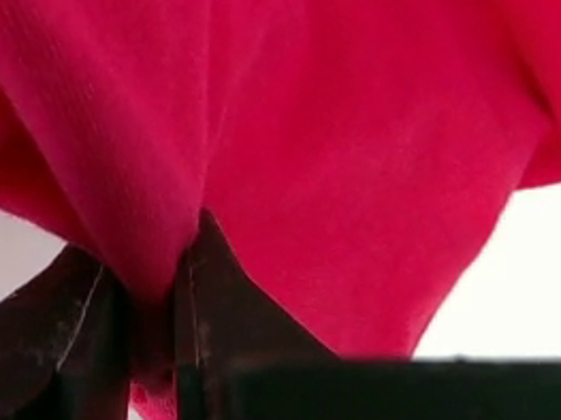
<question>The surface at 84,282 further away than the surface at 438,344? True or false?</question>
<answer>False.</answer>
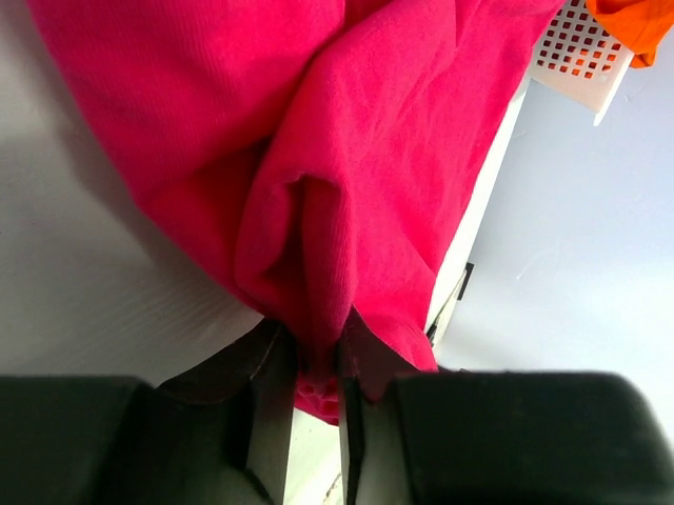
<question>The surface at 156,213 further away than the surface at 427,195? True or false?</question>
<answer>False.</answer>
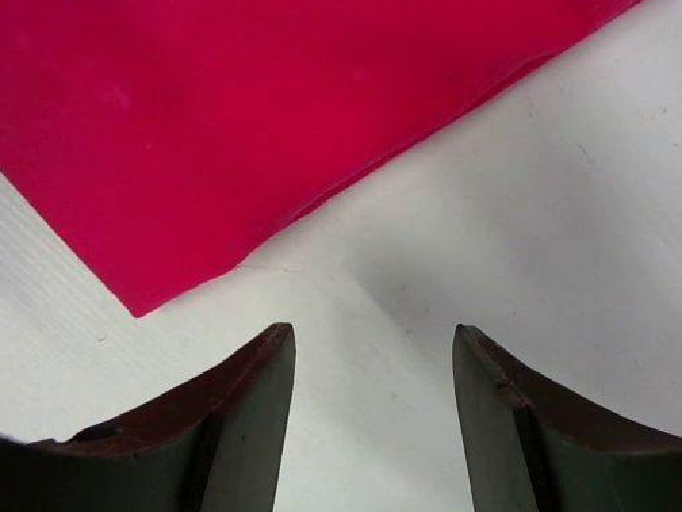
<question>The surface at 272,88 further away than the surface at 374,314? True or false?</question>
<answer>False.</answer>
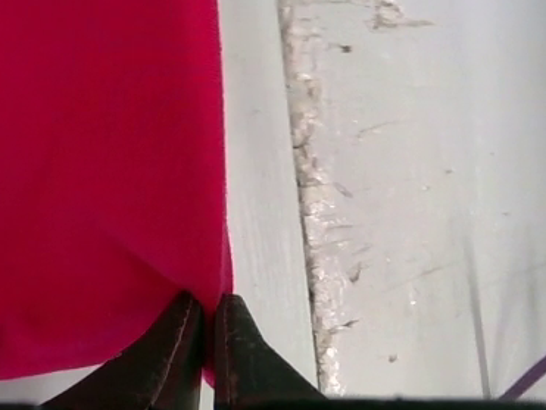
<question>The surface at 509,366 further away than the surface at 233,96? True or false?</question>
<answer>True.</answer>
